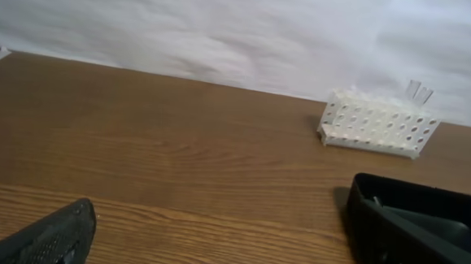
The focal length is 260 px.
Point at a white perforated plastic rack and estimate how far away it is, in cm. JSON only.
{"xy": [370, 123], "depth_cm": 45.5}
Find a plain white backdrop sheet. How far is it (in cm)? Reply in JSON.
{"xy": [296, 33], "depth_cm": 57.8}
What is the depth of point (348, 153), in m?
0.466
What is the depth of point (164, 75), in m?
0.649
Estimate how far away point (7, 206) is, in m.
0.283
